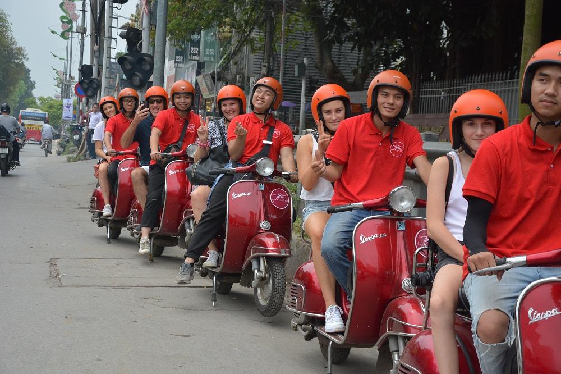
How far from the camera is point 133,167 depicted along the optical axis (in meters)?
9.63

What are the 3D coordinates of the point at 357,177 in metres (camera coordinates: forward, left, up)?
(4.62, -0.48, 0.06)

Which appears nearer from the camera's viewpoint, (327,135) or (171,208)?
(327,135)

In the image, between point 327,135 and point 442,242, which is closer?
point 442,242

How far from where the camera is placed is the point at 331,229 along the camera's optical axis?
4.46m

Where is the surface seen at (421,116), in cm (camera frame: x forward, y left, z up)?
(1720, -326, 163)

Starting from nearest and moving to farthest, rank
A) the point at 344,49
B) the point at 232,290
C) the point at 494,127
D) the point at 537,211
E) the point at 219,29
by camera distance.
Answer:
the point at 537,211
the point at 494,127
the point at 232,290
the point at 219,29
the point at 344,49

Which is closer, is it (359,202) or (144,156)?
(359,202)

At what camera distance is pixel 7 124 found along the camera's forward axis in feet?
67.6

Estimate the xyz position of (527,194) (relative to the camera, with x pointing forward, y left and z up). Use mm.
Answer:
(2787, -927, -28)

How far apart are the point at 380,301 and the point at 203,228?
276cm

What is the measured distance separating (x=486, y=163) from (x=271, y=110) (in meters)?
4.13

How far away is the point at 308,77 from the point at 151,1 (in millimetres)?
11452

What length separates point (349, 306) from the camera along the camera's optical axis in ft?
14.7

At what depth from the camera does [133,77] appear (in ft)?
44.5

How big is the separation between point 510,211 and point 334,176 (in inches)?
75.1

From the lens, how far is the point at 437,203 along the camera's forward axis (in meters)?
3.39

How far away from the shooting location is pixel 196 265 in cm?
688

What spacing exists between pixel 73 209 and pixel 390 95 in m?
10.3

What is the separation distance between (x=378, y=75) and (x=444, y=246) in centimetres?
169

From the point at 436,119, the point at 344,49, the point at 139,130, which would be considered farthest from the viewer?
the point at 344,49

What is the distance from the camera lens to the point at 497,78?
14.3m

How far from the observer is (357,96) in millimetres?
19328
